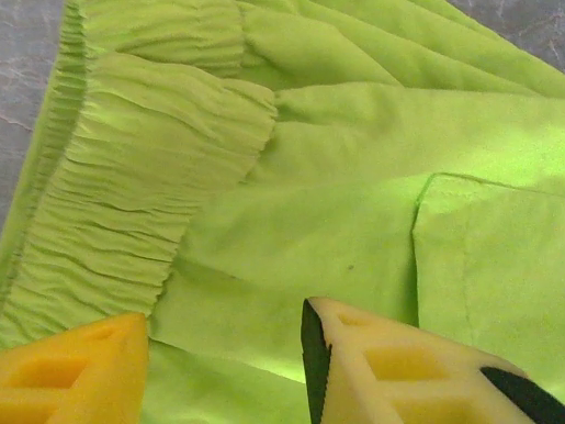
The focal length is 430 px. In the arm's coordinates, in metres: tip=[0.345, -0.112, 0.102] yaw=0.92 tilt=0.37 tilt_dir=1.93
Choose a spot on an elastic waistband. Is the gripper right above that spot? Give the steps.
Elastic waistband: at (147, 182)
Spot straight below the gripper: (191, 239)
Error right in the picture ≈ -0.014 m
Error up in the picture ≈ 0.020 m
Picture right, in the arm's axes = (cos(yaw), sin(yaw)) = (cos(0.92), sin(0.92)) = (0.606, 0.796)
Picture up, in the arm's axes = (-sin(yaw), cos(yaw)) = (-0.796, 0.606)
Move = error right × picture right + error up × picture up = -0.014 × (0.606, 0.796) + 0.020 × (-0.796, 0.606) = (-0.024, 0.001) m
New position = tip + move = (0.345, -0.112) + (-0.024, 0.001) = (0.321, -0.111) m
Distance to move = √((-0.024)² + 0.001²) = 0.024 m
Lined up (within 0.02 m)? 0.024 ≥ 0.02, so no
